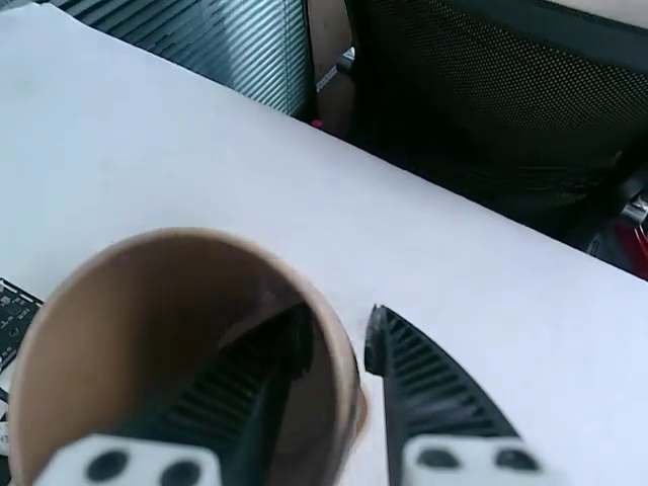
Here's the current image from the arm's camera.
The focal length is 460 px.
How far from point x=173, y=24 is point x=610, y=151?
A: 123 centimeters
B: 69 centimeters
B

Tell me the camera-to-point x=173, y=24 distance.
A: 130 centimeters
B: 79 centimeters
B

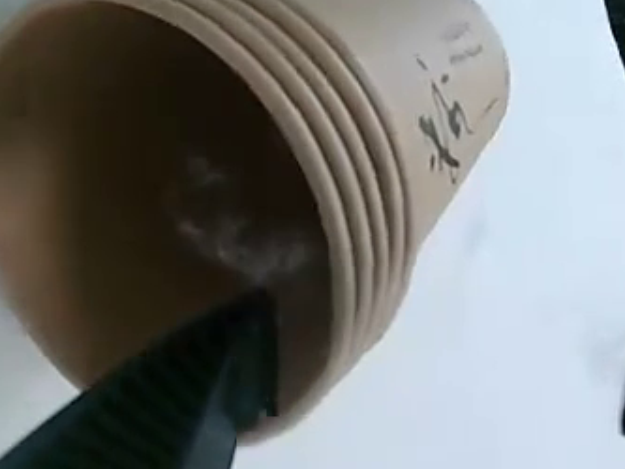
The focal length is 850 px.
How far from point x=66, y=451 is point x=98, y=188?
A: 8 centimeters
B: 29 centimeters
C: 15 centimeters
A

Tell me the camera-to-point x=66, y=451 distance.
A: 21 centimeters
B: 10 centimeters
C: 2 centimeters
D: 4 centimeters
B

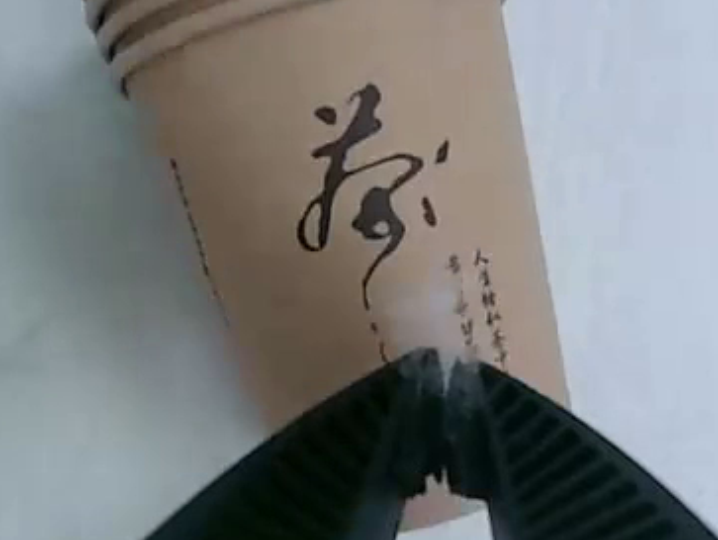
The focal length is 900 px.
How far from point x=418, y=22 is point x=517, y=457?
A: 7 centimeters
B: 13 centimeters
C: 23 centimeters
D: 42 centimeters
A

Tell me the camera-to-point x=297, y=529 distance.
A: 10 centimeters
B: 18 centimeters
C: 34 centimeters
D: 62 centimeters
A

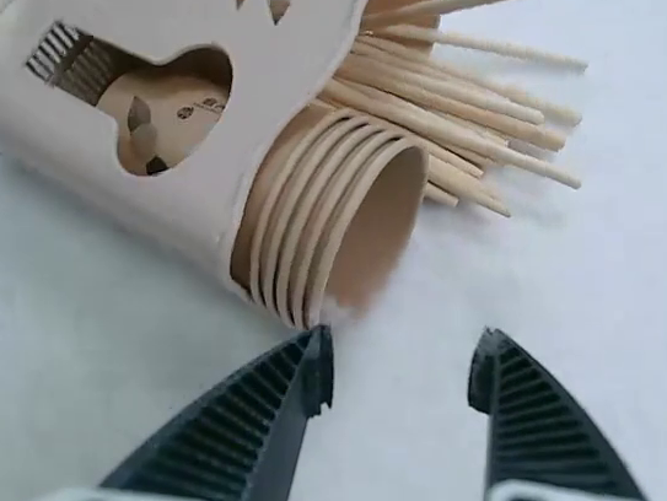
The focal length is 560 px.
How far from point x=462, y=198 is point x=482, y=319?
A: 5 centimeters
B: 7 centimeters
A

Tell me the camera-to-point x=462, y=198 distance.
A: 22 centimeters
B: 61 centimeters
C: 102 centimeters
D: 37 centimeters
A

